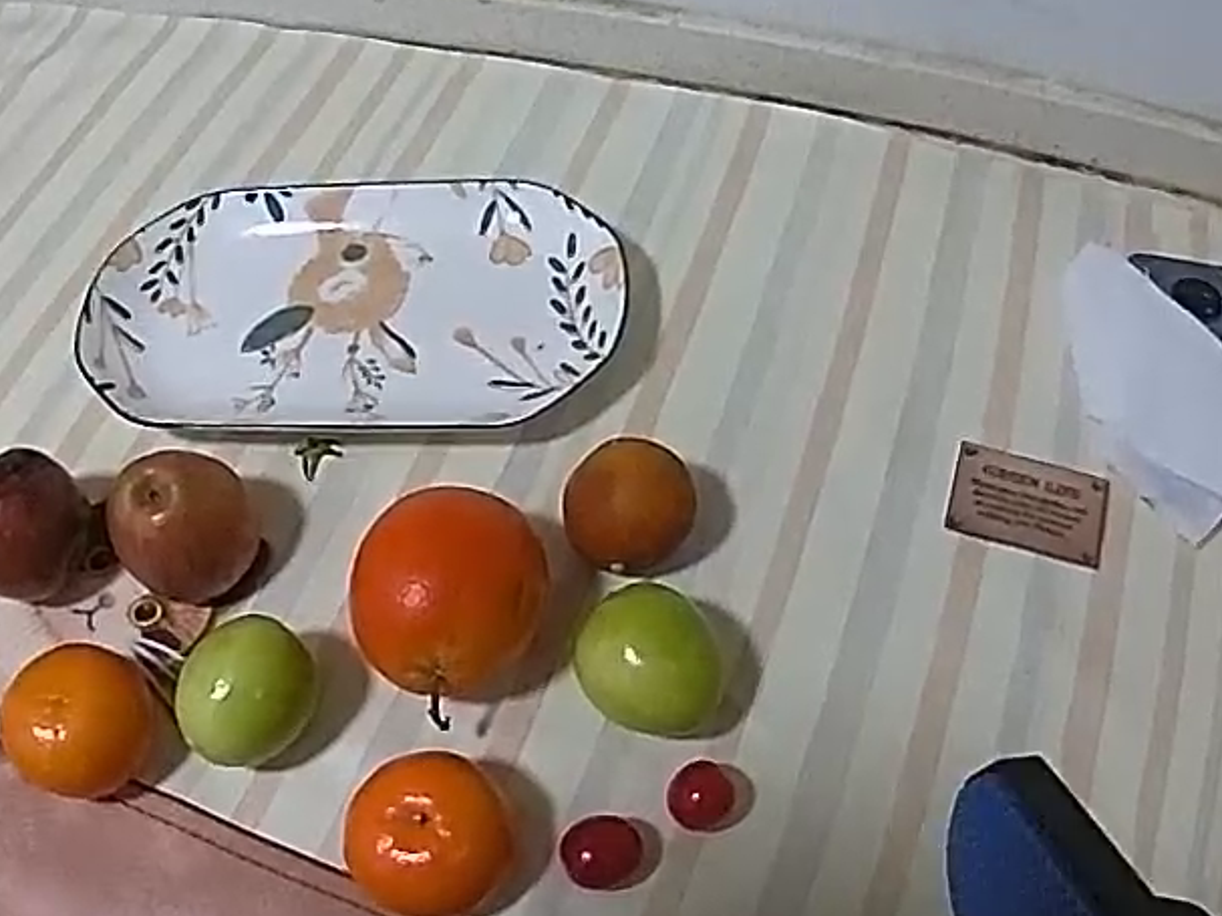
If a slot were cut just big enough for the big orange at column 423, row 828 to pass through lying flat, could the white oval plate at column 367, row 302 also pass through it? Answer: no
A crop window starts centred on the image; to move it farther from the white oval plate at column 367, row 302, should it slide right or left? Answer: right
False or true: the big orange at column 423, row 828 is not smaller than the white oval plate at column 367, row 302 in real life? Answer: false
